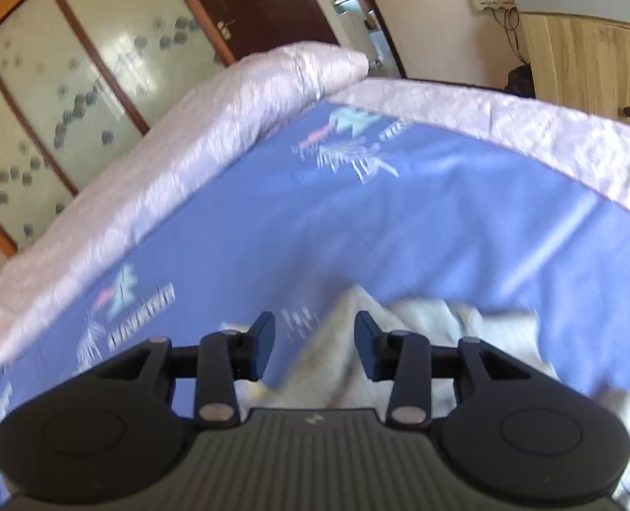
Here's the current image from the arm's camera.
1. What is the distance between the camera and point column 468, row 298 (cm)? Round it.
Approx. 24 cm.
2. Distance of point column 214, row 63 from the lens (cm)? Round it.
Approx. 184 cm.
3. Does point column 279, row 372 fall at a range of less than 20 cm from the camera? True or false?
False.
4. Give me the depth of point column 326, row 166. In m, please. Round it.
Approx. 0.50 m.
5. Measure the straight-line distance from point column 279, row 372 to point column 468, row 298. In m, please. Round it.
Approx. 0.17 m.
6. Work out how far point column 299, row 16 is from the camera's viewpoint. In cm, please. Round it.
Approx. 207 cm.
